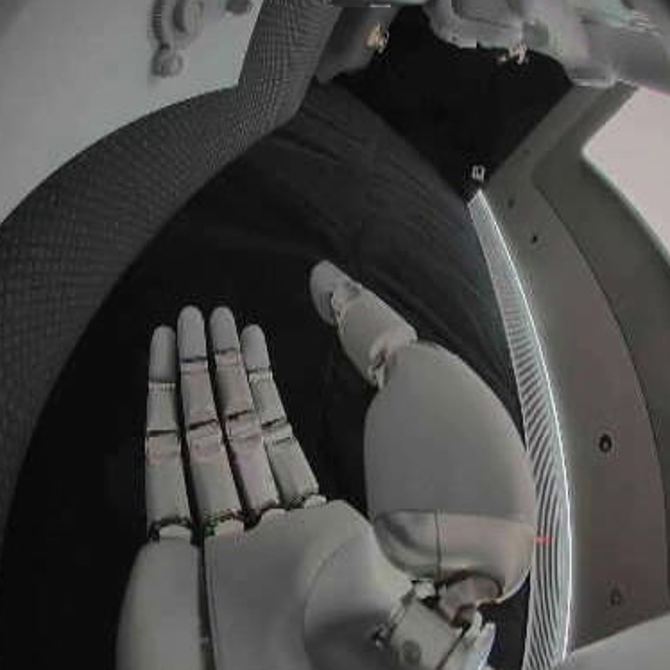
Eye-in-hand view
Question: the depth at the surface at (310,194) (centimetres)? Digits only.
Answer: 102

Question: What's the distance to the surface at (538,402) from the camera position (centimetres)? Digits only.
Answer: 123

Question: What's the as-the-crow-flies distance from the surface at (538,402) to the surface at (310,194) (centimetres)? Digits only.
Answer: 166

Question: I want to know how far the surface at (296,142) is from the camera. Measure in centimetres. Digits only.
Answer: 120

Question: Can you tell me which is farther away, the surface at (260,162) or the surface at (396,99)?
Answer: surface at (396,99)

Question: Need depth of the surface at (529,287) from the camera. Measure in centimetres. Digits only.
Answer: 173

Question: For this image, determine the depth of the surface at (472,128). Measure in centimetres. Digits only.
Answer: 224

